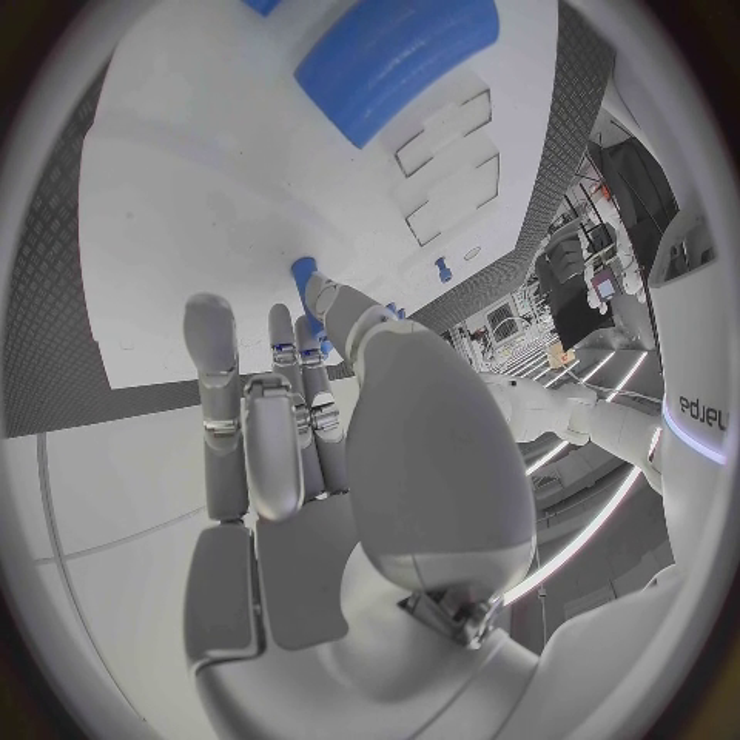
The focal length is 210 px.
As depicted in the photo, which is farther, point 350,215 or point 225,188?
point 350,215

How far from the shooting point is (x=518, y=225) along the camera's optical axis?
0.648 feet

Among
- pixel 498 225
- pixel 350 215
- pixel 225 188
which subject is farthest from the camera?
pixel 498 225

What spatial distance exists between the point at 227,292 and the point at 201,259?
33mm

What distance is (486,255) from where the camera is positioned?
24.1cm

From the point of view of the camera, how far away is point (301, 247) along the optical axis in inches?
4.83

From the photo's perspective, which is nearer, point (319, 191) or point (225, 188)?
point (225, 188)

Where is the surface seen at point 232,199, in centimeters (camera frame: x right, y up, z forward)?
(-6.2, 6.4, 7.4)

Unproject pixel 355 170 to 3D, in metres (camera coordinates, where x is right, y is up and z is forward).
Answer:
(-0.004, 0.083, 0.089)

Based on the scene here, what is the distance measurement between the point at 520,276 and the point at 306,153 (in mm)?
587

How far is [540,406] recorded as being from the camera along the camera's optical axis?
12.94 inches

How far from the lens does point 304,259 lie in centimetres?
12.4

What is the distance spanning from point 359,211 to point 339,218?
0.013 meters

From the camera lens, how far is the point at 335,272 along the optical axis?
0.527 ft

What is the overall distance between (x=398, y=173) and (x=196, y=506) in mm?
1302

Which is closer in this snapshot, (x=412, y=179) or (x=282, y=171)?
(x=282, y=171)

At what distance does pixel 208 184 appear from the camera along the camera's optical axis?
6.1 centimetres

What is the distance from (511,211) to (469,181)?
117 millimetres

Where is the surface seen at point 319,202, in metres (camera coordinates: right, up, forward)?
(-0.024, 0.074, 0.100)

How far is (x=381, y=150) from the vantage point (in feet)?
0.273

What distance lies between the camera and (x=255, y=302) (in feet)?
0.487

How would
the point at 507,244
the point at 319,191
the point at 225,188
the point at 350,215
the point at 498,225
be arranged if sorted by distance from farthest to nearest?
the point at 507,244
the point at 498,225
the point at 350,215
the point at 319,191
the point at 225,188

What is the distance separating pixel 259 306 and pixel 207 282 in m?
0.050
